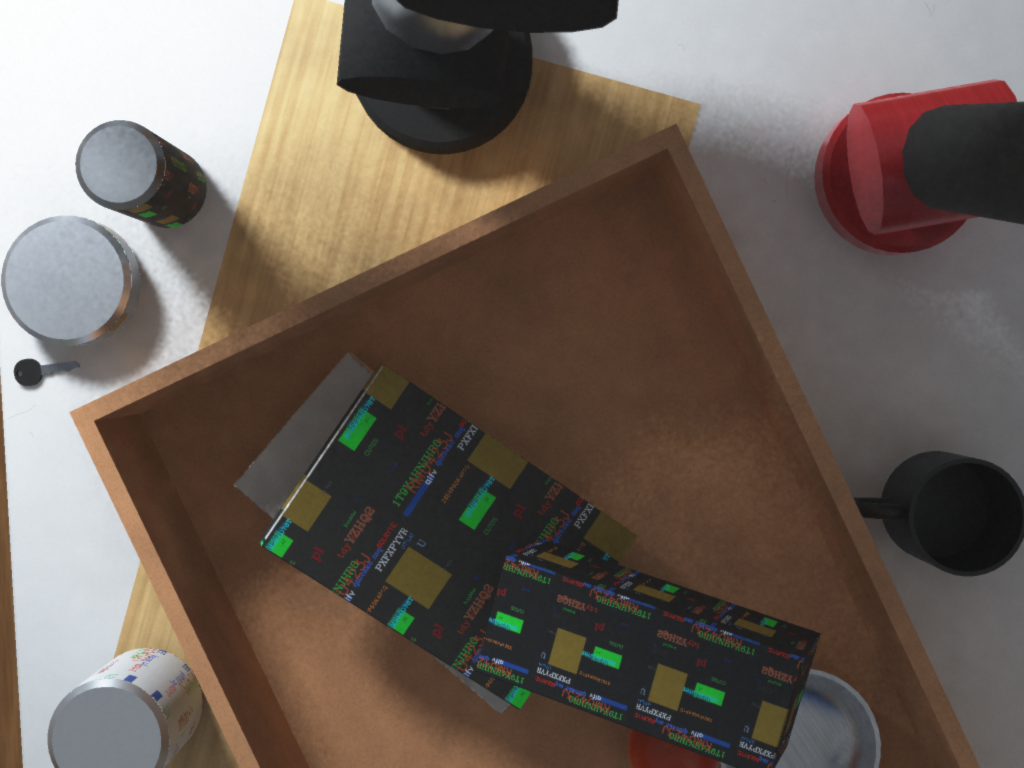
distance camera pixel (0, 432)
1804 millimeters
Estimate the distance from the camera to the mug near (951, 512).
1053 millimeters
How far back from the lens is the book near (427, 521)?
974 millimeters
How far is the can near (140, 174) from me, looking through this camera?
920 millimeters
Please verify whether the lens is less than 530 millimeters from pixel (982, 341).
nope
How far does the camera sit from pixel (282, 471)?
1019 millimeters
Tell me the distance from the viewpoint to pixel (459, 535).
978 millimeters
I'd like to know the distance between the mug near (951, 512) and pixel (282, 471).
446 millimeters
